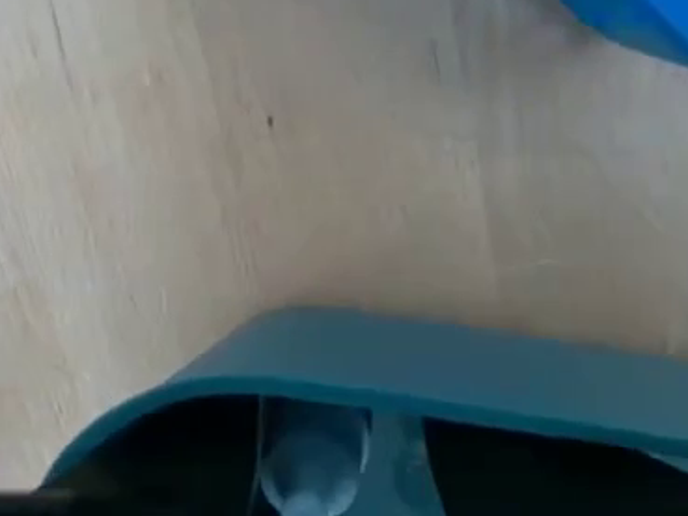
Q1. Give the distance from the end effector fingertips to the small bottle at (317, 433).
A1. 13 mm

